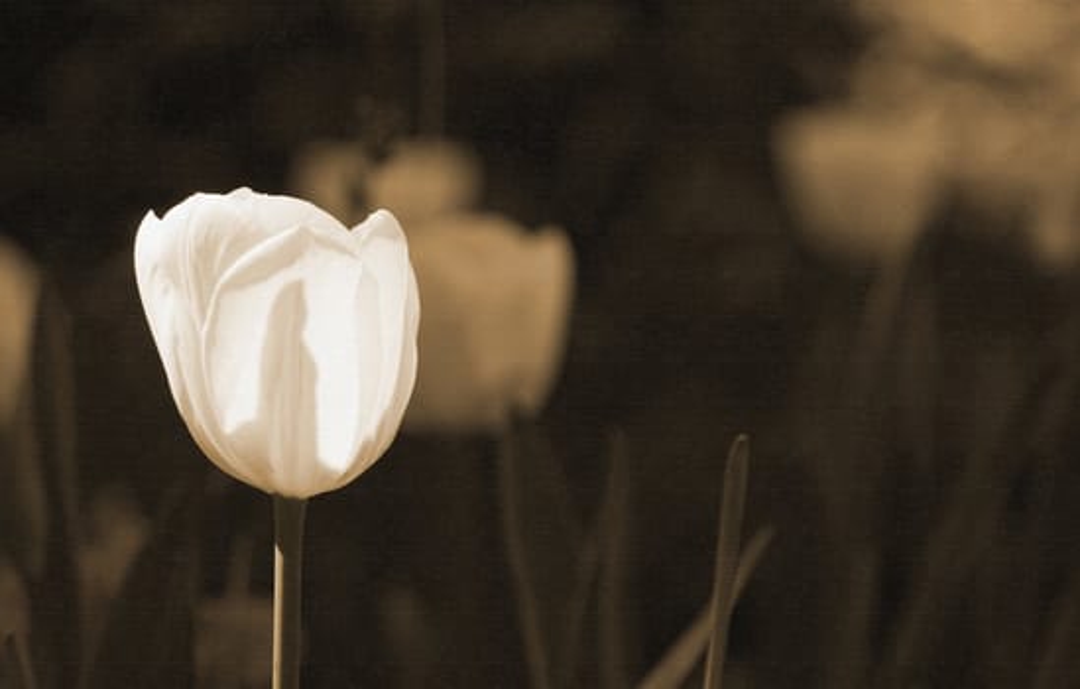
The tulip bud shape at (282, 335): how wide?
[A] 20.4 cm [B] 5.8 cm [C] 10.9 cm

B

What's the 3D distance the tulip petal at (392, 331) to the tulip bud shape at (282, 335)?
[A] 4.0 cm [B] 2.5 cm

B

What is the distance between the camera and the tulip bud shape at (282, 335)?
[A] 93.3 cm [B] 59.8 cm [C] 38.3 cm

B

